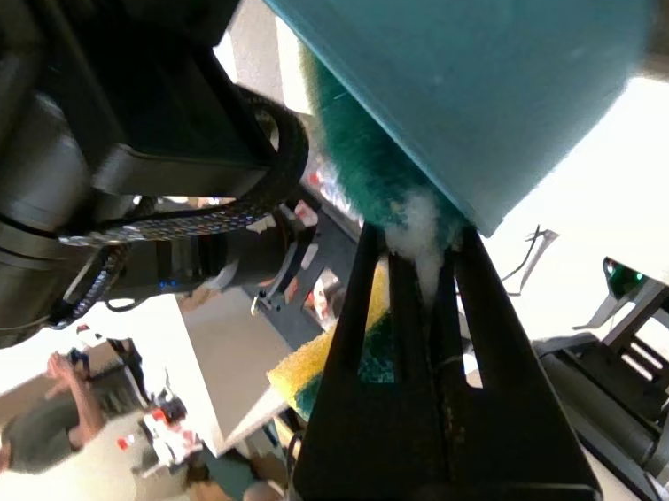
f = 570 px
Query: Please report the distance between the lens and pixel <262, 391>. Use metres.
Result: approximately 1.746 m
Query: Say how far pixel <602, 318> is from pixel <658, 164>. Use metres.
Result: approximately 0.924 m
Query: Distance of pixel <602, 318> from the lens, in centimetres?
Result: approximately 106.9 cm
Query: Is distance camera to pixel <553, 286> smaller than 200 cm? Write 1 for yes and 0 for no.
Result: 1
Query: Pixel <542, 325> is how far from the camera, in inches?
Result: approximately 48.0 in
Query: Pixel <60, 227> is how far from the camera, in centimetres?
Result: approximately 20.8 cm
